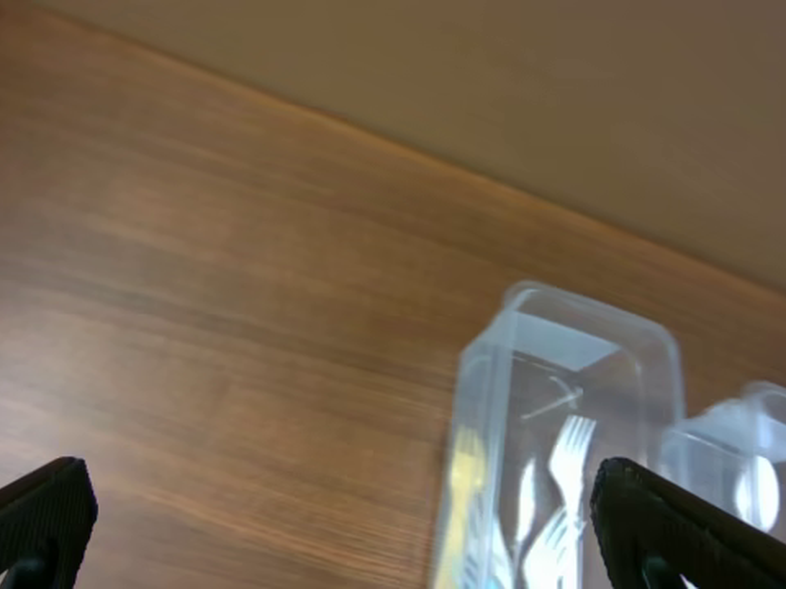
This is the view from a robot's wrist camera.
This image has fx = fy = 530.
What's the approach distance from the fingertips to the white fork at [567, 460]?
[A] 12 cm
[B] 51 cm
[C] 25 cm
C
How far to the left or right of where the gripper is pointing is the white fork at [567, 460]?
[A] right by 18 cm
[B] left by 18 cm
A
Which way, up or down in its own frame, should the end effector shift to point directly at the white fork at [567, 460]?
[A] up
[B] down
B
